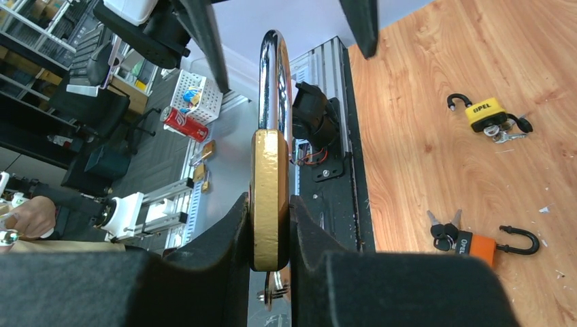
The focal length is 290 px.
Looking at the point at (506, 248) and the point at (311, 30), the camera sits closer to the point at (506, 248).
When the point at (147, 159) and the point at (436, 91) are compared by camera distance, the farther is the point at (147, 159).
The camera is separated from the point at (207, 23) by 14 cm.
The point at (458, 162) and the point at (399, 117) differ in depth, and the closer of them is the point at (458, 162).
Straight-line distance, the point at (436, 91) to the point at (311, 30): 38 cm.
